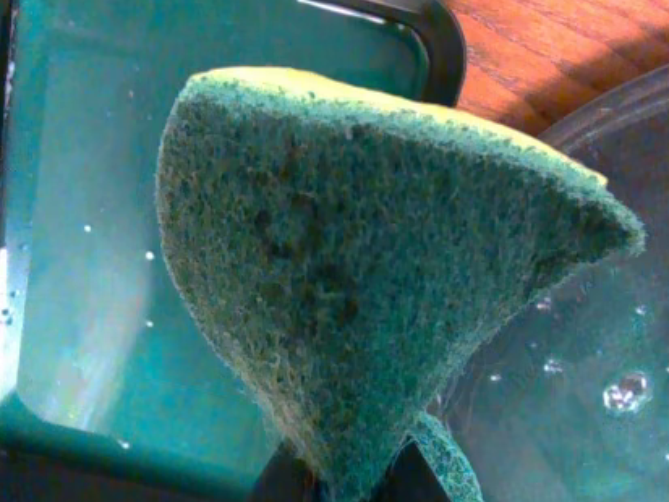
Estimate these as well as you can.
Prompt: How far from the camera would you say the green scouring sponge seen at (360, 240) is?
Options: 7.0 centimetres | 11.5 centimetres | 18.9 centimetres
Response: 7.0 centimetres

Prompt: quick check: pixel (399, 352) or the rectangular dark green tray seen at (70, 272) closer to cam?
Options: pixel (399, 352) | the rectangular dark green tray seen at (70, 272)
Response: pixel (399, 352)

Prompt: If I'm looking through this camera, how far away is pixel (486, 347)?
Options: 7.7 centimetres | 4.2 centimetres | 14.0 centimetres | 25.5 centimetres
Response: 25.5 centimetres

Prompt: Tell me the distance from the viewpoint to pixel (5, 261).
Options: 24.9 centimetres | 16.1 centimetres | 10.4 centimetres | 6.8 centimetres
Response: 24.9 centimetres

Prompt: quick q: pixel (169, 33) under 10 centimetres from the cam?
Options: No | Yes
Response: No

